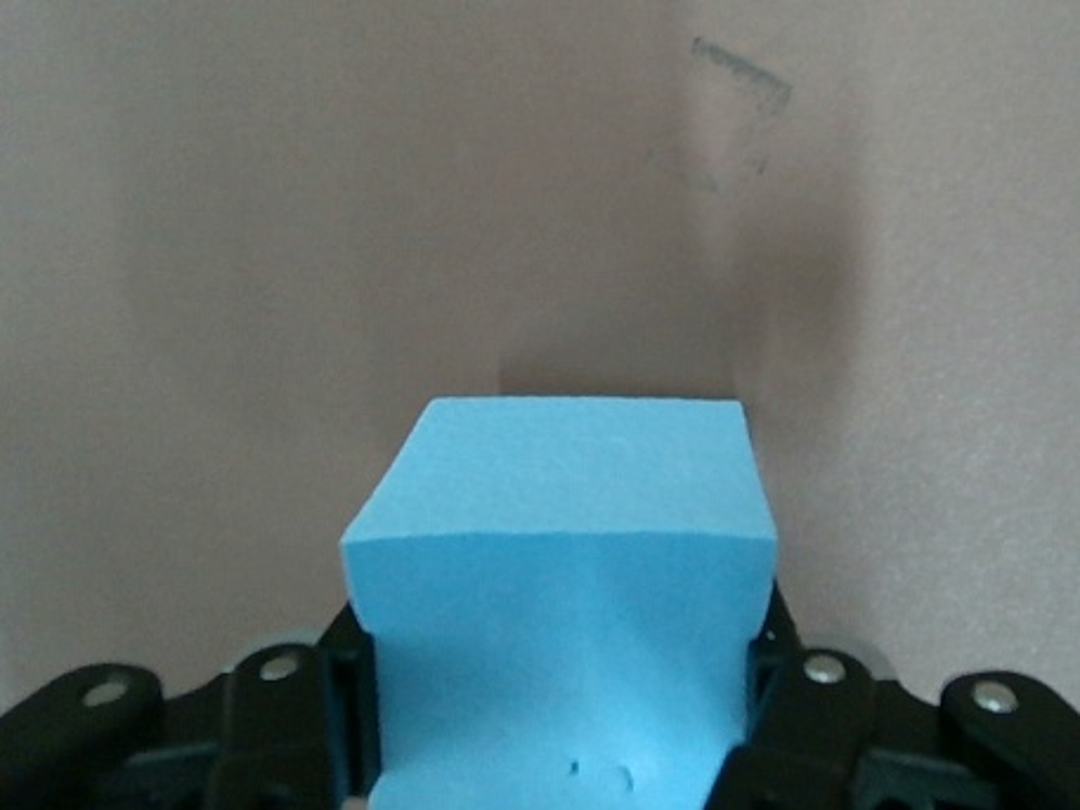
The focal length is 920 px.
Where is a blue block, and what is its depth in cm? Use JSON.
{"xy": [561, 558], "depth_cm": 11.8}
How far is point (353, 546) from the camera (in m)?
0.116
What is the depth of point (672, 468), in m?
0.139
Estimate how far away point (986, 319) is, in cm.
16.7
